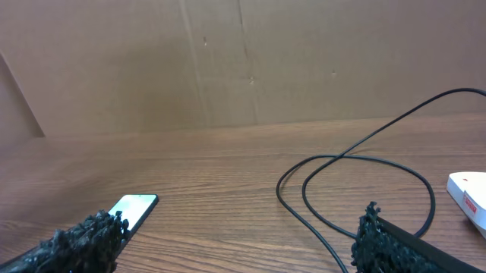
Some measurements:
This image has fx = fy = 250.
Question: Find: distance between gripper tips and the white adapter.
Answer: Right now, the white adapter is 36.6 cm from the gripper tips.

